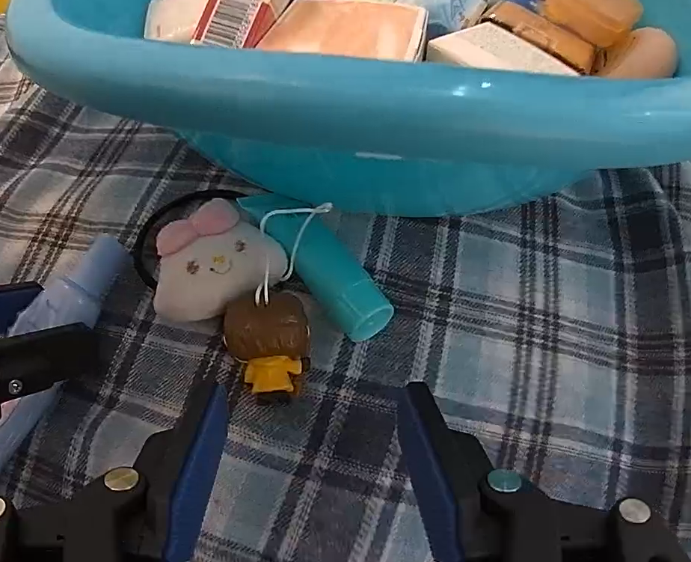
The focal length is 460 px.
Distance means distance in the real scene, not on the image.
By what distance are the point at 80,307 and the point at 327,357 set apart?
9.1 cm

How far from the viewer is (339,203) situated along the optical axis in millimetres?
163

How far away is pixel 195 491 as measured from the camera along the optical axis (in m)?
0.082

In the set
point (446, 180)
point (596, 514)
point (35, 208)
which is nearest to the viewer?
point (596, 514)

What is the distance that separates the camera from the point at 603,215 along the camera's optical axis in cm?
18.1

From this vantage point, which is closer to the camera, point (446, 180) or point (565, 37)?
point (446, 180)

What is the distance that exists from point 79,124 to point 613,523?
0.892ft

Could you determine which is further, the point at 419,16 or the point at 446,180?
the point at 419,16

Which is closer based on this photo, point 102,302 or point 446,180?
point 446,180

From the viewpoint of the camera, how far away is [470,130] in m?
0.072

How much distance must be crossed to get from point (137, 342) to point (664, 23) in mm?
284

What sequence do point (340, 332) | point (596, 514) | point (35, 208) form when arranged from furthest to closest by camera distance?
point (35, 208), point (340, 332), point (596, 514)

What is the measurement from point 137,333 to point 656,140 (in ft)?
0.549

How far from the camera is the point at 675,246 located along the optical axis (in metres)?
0.149

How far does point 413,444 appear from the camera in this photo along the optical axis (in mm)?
104

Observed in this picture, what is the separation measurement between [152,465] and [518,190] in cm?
13.4

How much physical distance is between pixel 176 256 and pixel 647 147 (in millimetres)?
136

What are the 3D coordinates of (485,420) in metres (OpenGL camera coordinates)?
(0.046, -0.045, -0.140)

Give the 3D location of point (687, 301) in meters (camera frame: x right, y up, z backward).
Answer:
(0.131, -0.008, -0.140)

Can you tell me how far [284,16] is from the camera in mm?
157

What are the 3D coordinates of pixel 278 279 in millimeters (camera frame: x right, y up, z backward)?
(-22, 0, -151)

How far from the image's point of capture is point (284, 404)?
0.468 ft

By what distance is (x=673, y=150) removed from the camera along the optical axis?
0.077m
